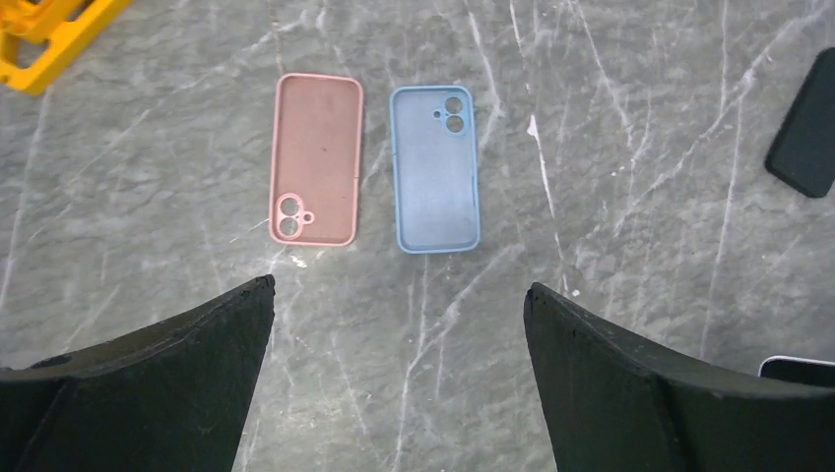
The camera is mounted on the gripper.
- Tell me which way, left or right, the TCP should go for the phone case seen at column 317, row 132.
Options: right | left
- left
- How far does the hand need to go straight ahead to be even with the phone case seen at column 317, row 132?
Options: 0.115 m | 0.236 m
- 0.236 m
